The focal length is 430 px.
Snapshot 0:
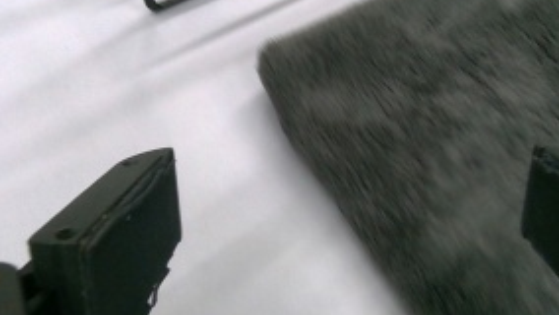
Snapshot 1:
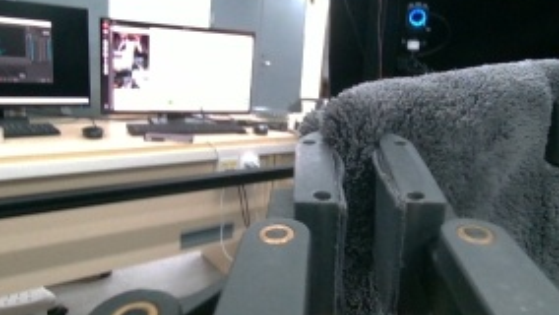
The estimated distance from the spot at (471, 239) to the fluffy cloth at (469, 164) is 79 millimetres.
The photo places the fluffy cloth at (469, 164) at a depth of 140 millimetres.
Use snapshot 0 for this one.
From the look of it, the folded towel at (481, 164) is 152 millimetres from the camera.
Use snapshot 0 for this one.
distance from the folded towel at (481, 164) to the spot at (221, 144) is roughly 99 millimetres
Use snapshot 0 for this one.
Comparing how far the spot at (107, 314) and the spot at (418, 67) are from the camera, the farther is the spot at (418, 67).
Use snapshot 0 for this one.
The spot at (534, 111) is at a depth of 164 millimetres.
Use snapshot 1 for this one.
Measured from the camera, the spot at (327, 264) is 81 millimetres away.
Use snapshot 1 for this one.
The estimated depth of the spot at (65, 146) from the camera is 1345 millimetres.
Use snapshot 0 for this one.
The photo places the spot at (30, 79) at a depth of 176 millimetres.
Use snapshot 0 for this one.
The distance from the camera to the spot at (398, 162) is 149 millimetres.
